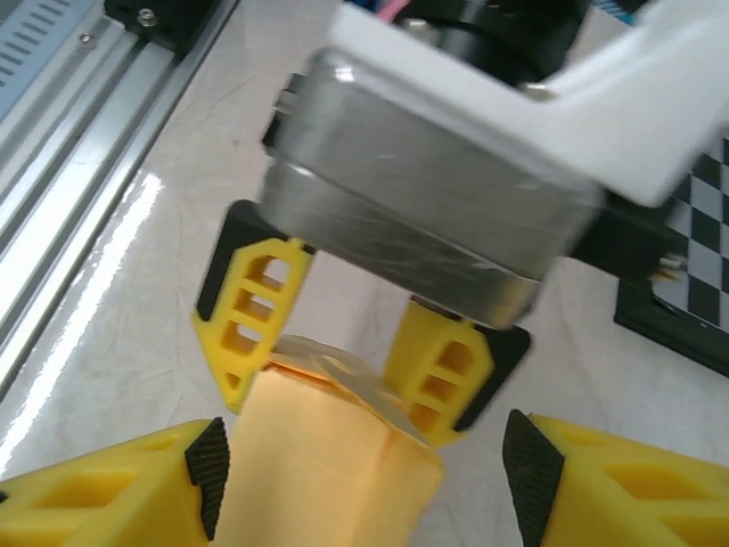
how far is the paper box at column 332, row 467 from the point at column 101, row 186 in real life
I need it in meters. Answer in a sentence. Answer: The segment joining the point at column 101, row 186 and the paper box at column 332, row 467 has a length of 0.294 meters.
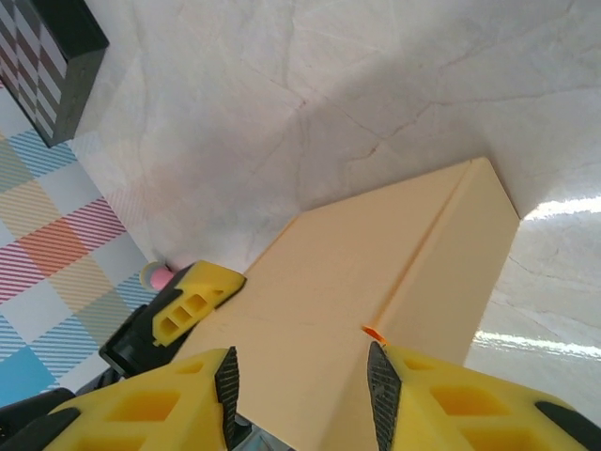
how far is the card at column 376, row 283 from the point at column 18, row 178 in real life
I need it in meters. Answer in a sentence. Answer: The segment joining the point at column 18, row 178 and the card at column 376, row 283 has a length of 0.804 meters.
